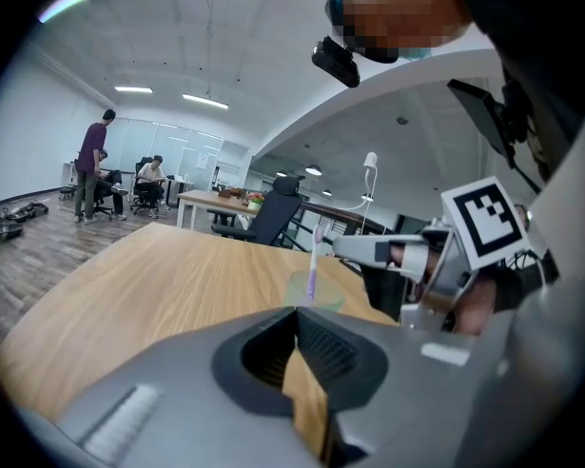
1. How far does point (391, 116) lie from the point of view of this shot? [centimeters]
About 201.2cm
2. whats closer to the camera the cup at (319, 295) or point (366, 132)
The cup at (319, 295)
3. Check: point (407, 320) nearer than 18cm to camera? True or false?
True
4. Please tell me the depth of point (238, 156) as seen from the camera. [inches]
About 160.9in
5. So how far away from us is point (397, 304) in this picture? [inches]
About 5.2in
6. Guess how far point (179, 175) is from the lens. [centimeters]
About 330.7cm
